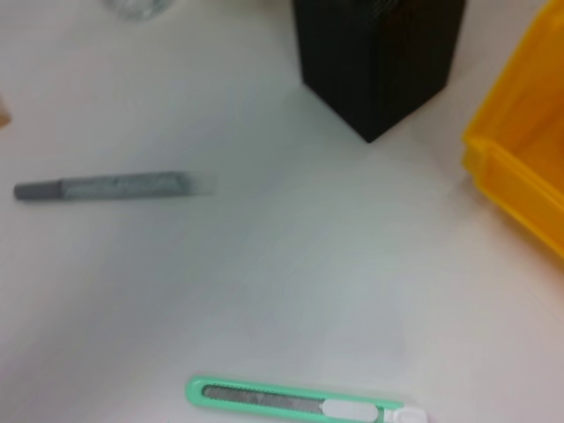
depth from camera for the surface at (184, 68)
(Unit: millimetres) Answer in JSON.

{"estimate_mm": 400}

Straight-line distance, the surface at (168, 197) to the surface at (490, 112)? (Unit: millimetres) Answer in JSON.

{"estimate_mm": 202}

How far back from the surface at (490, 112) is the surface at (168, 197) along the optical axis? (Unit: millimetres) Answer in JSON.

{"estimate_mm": 82}

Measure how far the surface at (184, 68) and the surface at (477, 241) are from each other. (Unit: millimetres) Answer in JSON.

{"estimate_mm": 241}

